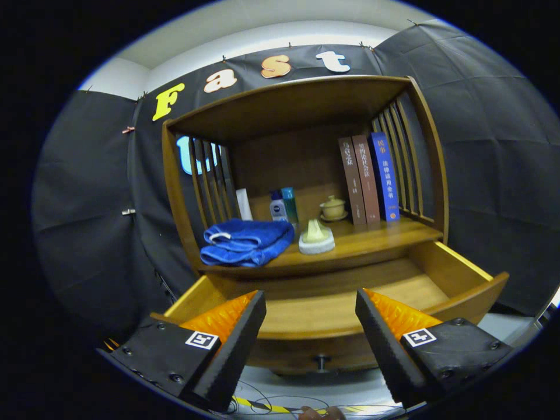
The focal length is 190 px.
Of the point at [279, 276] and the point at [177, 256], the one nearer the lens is the point at [279, 276].
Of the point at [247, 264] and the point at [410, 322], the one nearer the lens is the point at [410, 322].
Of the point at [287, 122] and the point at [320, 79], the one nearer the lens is the point at [320, 79].
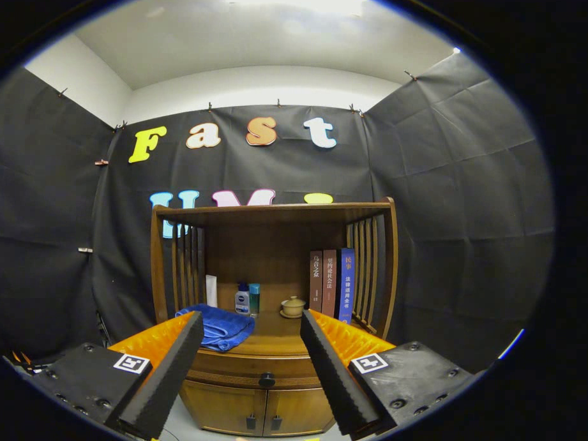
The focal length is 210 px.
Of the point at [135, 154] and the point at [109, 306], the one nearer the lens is the point at [109, 306].
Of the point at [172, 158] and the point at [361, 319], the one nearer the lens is the point at [361, 319].
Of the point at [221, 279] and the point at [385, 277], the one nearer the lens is the point at [385, 277].
